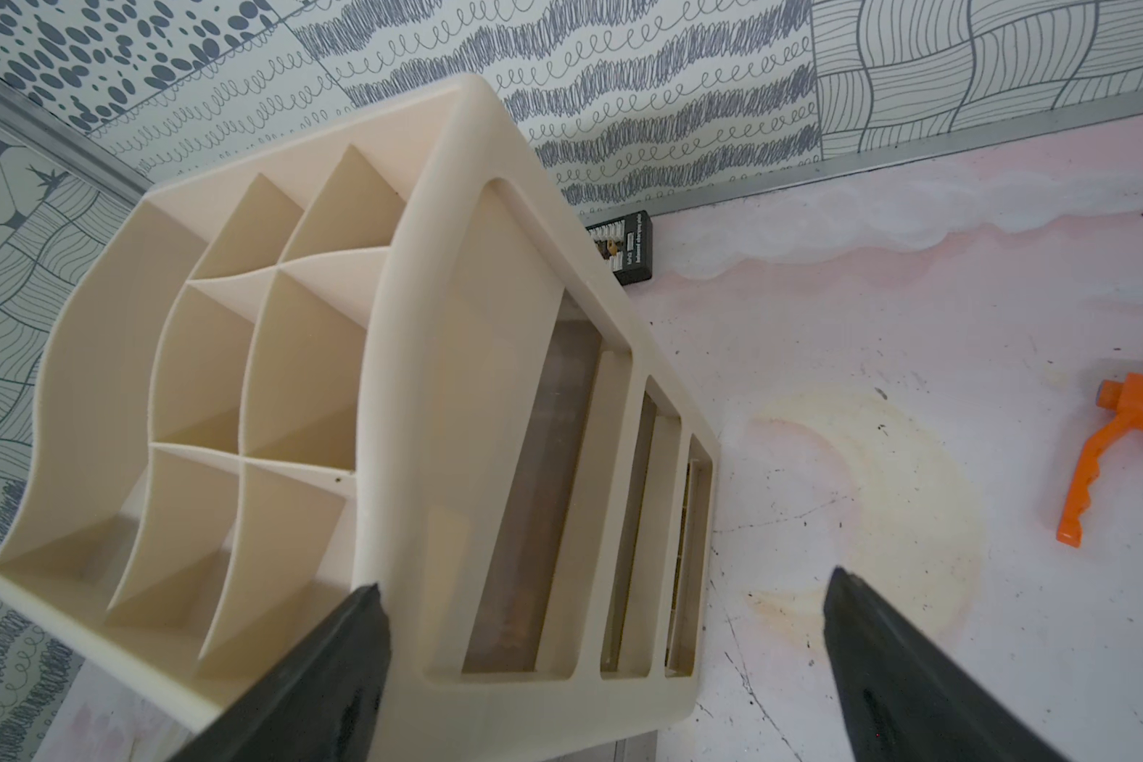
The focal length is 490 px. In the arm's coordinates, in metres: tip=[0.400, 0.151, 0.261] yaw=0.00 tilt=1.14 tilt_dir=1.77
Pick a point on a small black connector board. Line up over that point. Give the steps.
Small black connector board: pixel (620, 237)
Spot straight below the gripper: (775, 683)
Error right in the picture ~ -0.074 m
Error up in the picture ~ 0.332 m
Picture right, in the arm's axes = (cos(yaw), sin(yaw)) = (cos(0.00), sin(0.00)) = (1.000, 0.000)
Picture up, in the arm's axes = (-sin(yaw), cos(yaw)) = (0.000, 1.000)
Move = error right * picture right + error up * picture up = -0.074 * (1.000, 0.000) + 0.332 * (0.000, 1.000) = (-0.074, 0.332) m
Goal = tip + move = (0.400, 0.151) + (-0.074, 0.332) = (0.326, 0.483) m
Distance to move = sqrt((-0.074)**2 + 0.332**2) = 0.340 m
Lined up to begin with (within 0.02 m)? 0.340 >= 0.02, so no
